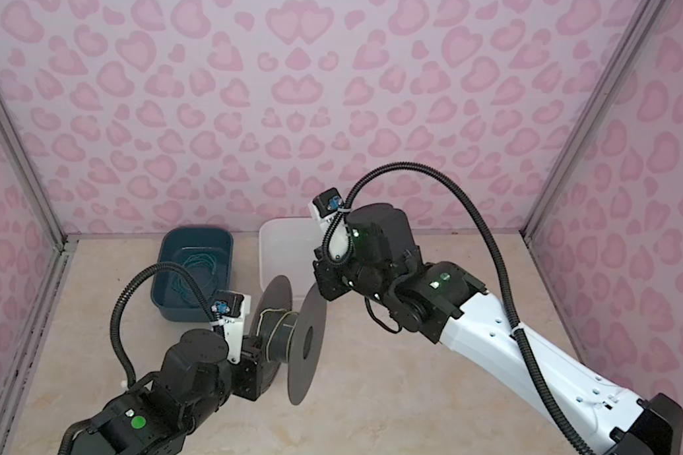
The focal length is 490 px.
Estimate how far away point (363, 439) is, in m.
0.904
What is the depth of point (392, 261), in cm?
56.7
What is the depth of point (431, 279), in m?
0.551
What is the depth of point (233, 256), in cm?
114.1
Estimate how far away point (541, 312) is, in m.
1.086
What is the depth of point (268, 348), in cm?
77.2
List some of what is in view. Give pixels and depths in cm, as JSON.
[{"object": "right aluminium frame strut", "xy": [583, 140], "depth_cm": 103.5}, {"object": "green cable", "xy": [179, 287], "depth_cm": 111.0}, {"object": "dark teal plastic bin", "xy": [183, 285], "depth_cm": 109.2}]
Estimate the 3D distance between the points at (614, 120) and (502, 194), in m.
0.267
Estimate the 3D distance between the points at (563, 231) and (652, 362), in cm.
36.1
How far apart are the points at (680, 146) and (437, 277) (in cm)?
61.6
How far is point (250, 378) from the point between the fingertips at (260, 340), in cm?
10.7
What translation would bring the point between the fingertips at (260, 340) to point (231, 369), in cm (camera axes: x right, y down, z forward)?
-3.5, 2.4, -10.9
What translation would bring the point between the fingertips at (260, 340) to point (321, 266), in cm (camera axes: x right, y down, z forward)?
8.5, -11.1, -7.1
